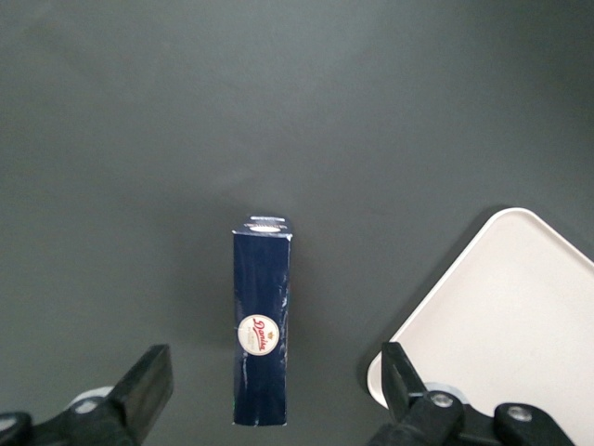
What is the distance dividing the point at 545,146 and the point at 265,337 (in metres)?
0.333

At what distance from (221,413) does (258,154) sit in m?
0.278

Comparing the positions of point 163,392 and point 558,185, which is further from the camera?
point 558,185

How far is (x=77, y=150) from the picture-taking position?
0.338 meters

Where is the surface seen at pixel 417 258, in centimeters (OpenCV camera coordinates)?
(12.5, 3.3, 38.1)

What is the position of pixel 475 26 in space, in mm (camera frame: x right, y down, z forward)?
(167, -191, 339)

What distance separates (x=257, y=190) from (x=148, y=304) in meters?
0.163

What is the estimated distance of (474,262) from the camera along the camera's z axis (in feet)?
1.234

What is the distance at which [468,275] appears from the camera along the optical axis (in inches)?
14.91

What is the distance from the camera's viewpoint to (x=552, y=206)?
14.77 inches

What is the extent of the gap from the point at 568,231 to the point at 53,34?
542 millimetres

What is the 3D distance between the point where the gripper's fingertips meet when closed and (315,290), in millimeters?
212

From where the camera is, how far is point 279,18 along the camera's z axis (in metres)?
0.328

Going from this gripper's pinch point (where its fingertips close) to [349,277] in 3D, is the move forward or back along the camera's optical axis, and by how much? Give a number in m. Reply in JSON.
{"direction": "forward", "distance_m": 0.212}

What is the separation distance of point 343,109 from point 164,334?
29.3 centimetres

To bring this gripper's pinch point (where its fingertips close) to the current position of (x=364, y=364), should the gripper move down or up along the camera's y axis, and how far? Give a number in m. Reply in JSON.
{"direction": "down", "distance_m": 0.095}

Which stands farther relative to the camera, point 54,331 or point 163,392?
point 54,331

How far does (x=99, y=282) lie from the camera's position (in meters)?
0.359

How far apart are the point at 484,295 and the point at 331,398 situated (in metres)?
0.198

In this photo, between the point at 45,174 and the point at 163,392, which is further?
the point at 45,174

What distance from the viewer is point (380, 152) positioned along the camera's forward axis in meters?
0.360

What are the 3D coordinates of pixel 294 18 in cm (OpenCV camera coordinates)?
(-0.5, -19.2, 32.9)

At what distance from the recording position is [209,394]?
38.7 cm

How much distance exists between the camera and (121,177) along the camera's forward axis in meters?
0.345

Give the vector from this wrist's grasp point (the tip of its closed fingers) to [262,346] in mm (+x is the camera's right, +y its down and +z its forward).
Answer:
(-15, 33, 95)
